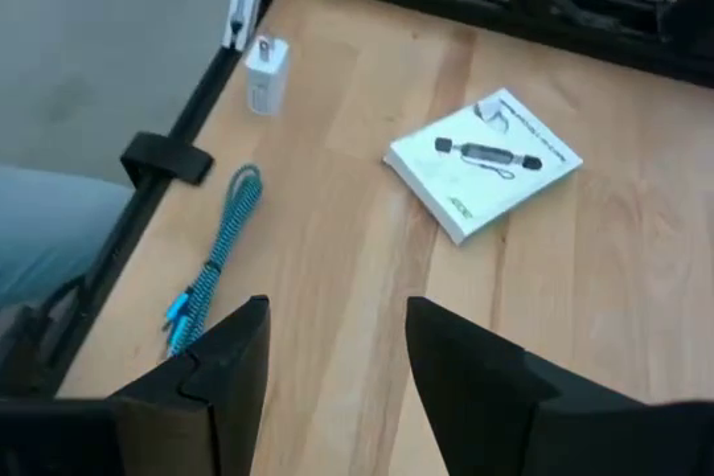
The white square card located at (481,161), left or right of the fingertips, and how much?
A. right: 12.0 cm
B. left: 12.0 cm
A. right: 12.0 cm
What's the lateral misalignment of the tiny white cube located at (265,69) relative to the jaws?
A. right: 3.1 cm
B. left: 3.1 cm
B. left: 3.1 cm
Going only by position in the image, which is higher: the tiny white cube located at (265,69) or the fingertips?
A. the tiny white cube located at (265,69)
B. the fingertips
A. the tiny white cube located at (265,69)
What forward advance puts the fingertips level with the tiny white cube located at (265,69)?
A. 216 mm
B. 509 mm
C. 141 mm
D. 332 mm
A. 216 mm
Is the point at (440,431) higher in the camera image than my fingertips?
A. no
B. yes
A. no
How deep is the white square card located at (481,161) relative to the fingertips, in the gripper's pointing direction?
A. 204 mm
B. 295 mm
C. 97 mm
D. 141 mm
A. 204 mm
